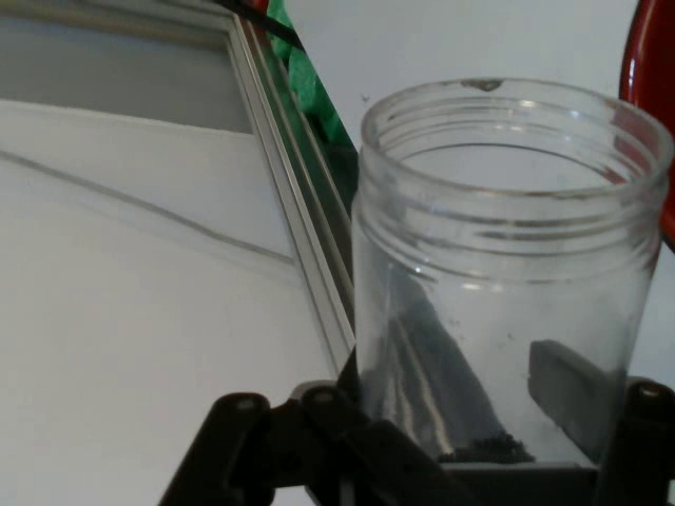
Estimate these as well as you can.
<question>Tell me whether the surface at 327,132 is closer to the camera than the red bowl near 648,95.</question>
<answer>no</answer>
